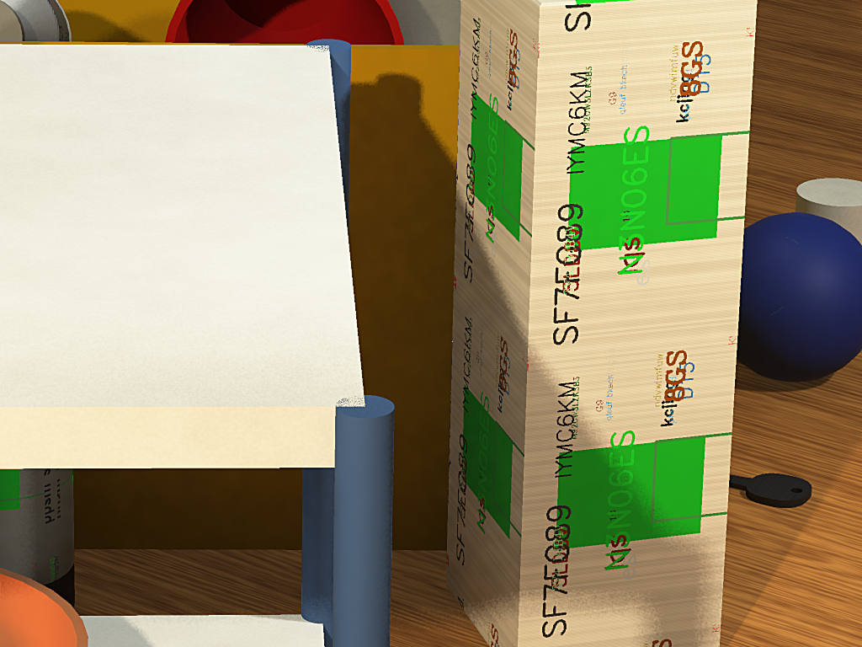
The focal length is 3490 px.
Relative to the camera, the ball located at (799, 297) sits at a depth of one hundred twenty-four centimetres.
The depth of the spot at (477, 624) is one hundred eight centimetres.
The extra depth of the key located at (774, 489) over the spot at (80, 151) is twenty-eight centimetres.
In this image, the spot at (738, 467) is behind the spot at (348, 574) by roughly forty-five centimetres.
Seen from the camera, the spot at (741, 353) lies at a depth of one hundred twenty-six centimetres.
The picture puts the spot at (436, 22) at a depth of one hundred twenty-three centimetres.
